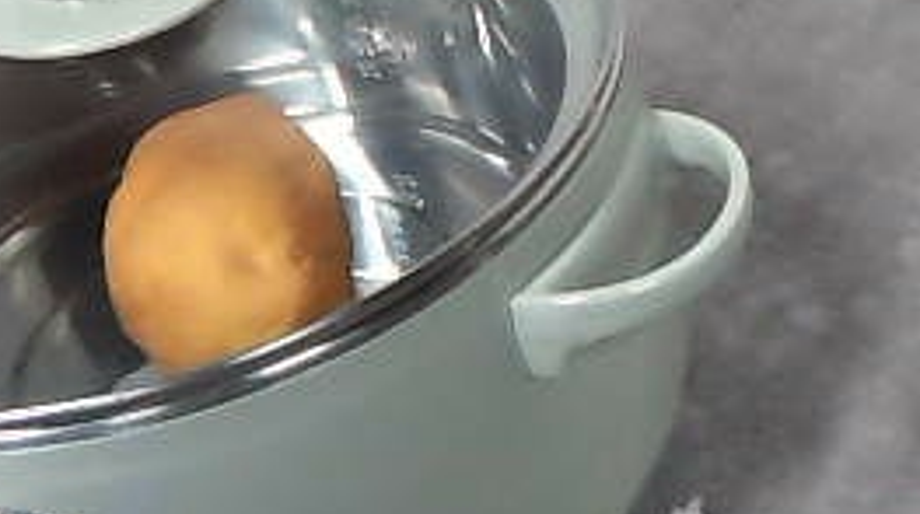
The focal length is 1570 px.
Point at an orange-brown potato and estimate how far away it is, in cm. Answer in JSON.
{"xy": [229, 229], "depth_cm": 39.4}
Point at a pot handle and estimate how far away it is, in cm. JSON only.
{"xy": [554, 323], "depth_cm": 33.6}
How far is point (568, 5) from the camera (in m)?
0.406
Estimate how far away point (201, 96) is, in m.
0.461
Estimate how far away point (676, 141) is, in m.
0.375
